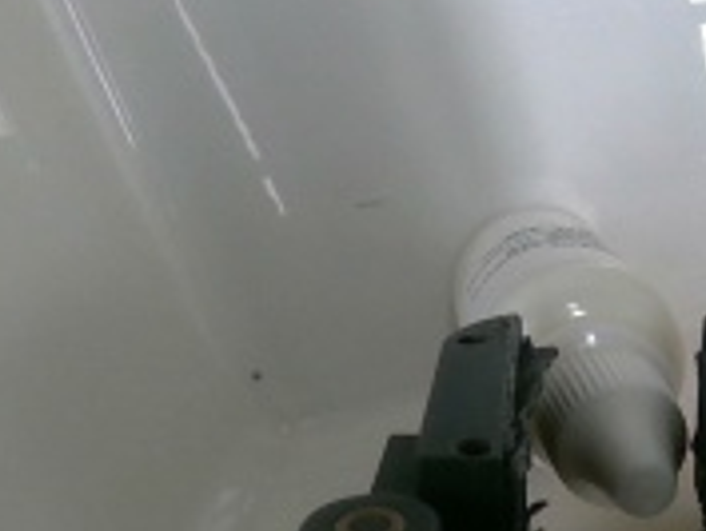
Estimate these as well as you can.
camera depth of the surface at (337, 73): 16.1 centimeters.
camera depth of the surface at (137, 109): 16.8 centimeters.
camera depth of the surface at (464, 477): 7.6 centimeters.
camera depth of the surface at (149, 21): 16.4 centimeters.
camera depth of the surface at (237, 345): 17.5 centimeters.
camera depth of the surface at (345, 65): 16.0 centimeters.
